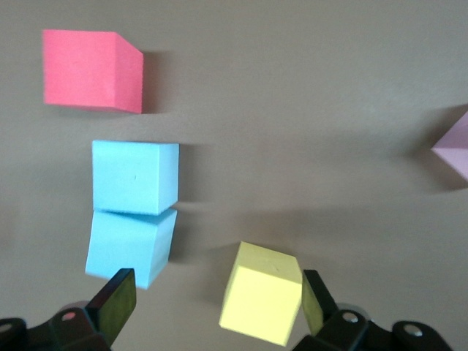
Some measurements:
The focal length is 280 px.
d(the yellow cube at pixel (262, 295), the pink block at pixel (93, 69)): 24 centimeters
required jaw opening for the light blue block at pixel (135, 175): 8 centimeters
